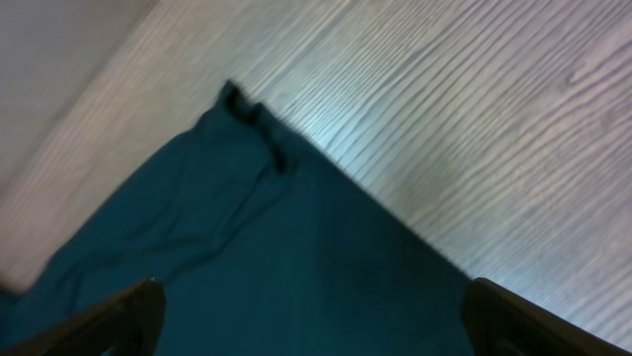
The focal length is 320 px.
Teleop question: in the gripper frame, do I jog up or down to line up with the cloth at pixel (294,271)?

Down.

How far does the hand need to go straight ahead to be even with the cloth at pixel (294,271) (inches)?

8 inches.

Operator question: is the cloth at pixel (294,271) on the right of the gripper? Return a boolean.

false

